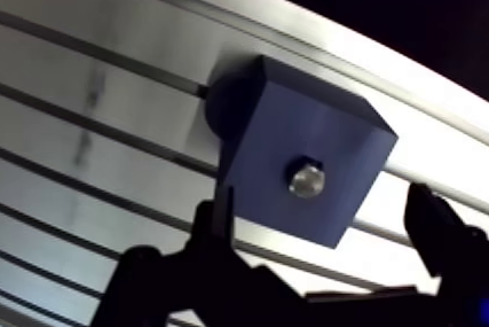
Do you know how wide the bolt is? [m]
0.018 metres.
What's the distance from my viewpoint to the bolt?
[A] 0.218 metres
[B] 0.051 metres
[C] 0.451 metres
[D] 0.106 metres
[A]
